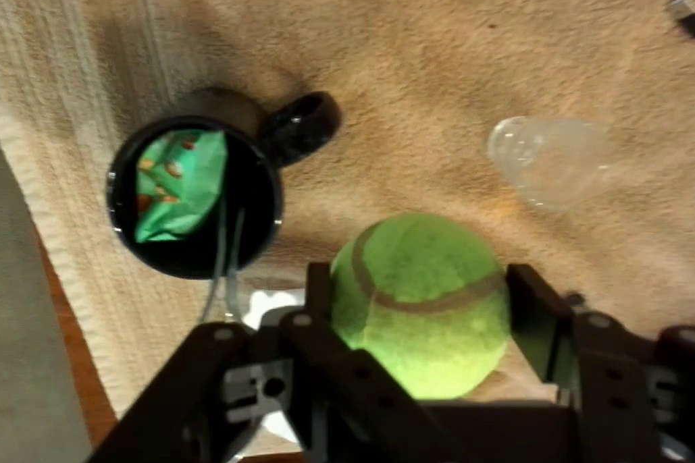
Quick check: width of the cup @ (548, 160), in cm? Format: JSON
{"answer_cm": 8.1}
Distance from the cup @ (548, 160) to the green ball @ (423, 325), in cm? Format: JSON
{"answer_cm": 24.0}
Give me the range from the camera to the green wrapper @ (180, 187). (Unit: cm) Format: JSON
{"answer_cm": 24.3}
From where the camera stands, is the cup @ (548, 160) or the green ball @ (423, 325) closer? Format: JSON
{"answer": "green ball"}
